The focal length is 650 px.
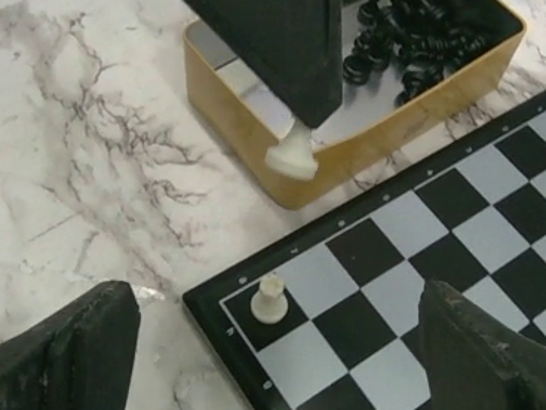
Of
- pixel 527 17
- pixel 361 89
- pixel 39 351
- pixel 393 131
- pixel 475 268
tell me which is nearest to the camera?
pixel 39 351

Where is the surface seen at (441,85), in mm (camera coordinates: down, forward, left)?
(-68, 364, -96)

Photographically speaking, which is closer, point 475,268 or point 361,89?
point 475,268

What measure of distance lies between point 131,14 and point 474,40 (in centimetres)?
23.6

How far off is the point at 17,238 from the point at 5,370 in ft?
0.911

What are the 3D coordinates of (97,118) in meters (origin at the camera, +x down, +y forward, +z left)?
(-0.053, 0.399, 0.107)

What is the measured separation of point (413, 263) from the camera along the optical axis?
339mm

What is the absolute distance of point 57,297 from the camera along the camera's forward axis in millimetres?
335

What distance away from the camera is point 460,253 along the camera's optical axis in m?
0.344

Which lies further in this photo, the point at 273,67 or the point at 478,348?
the point at 273,67

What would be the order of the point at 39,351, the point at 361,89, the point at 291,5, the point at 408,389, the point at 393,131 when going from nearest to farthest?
the point at 39,351 < the point at 291,5 < the point at 408,389 < the point at 393,131 < the point at 361,89

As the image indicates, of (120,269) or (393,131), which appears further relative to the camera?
(393,131)

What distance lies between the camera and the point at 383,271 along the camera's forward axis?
0.335m

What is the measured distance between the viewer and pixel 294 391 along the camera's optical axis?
11.79 inches

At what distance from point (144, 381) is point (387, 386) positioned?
11.8cm

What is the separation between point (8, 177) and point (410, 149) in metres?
0.239

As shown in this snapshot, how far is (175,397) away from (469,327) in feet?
0.743

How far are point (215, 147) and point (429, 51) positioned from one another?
6.38 inches

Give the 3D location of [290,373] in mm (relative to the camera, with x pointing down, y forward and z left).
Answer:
(80, 304, -8)

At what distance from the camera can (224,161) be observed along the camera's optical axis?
387 mm

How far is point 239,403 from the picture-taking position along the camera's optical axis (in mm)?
311

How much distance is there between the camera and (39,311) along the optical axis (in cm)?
33.1

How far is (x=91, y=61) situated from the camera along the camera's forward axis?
42.3 centimetres
